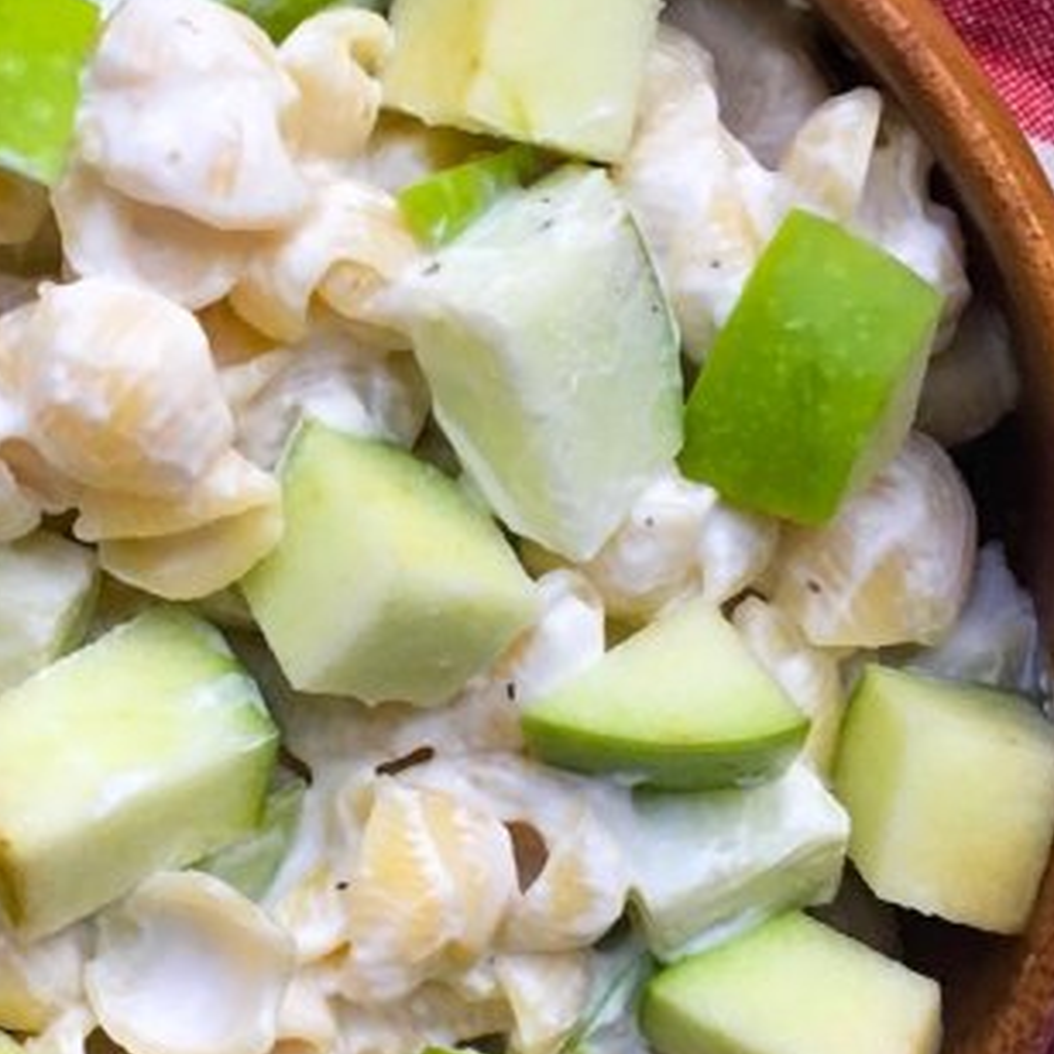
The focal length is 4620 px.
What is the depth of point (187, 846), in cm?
36.5
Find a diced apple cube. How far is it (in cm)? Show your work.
Pixel: (551, 358)
Endpoints: (527, 190), (578, 557)
Span in the image = sqrt((578 - 527)^2 + (557 - 190)^2) = 371 px
True span ≈ 2.9 cm
Depth = focal length * true span / span in the image = 4620 * 2.9 / 371 = 36.1 cm
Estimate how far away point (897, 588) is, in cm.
37.4
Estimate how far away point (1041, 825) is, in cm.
37.1
